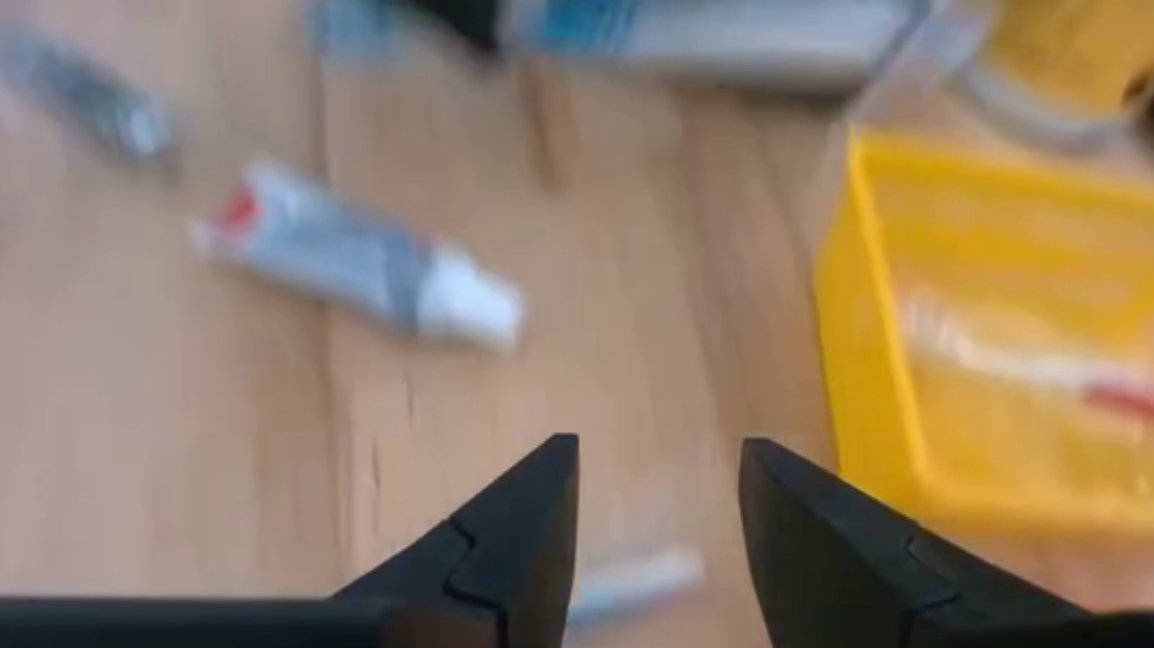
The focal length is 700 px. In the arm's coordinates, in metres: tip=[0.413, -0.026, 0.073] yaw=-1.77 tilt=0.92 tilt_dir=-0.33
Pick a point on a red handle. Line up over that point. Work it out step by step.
Red handle: pixel (1099, 388)
Going straight down, the gripper lands at: (596, 576)
Offset right in the image ≈ 0.143 m
Offset up in the image ≈ 0.052 m
Image right, in the arm's axes = (cos(yaw), sin(yaw)) = (cos(-1.77), sin(-1.77)) = (-0.198, -0.980)
Image up, in the arm's axes = (-sin(yaw), cos(yaw)) = (0.980, -0.198)
Move = offset right * image right + offset up * image up = 0.143 * (-0.198, -0.980) + 0.052 * (0.980, -0.198) = (0.023, -0.150) m
Target = tip + move = (0.413, -0.026) + (0.023, -0.150) = (0.436, -0.176) m
Length of the move = sqrt(0.023^2 + (-0.150)^2) = 0.152 m
Lined up already (within 0.02 m)? 0.152 >= 0.02, so no
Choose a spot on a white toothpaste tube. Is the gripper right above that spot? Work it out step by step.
White toothpaste tube: pixel (358, 257)
Going straight down, the gripper lands at: (596, 576)
Offset right in the image ≈ -0.072 m
Offset up in the image ≈ 0.085 m
Image right, in the arm's axes = (cos(yaw), sin(yaw)) = (cos(-1.77), sin(-1.77)) = (-0.198, -0.980)
Image up, in the arm's axes = (-sin(yaw), cos(yaw)) = (0.980, -0.198)
Move = offset right * image right + offset up * image up = -0.072 * (-0.198, -0.980) + 0.085 * (0.980, -0.198) = (0.098, 0.054) m
Target = tip + move = (0.413, -0.026) + (0.098, 0.054) = (0.511, 0.028) m
Length of the move = sqrt(0.098^2 + 0.054^2) = 0.112 m
Lined up (within 0.02 m)? 0.112 >= 0.02, so no
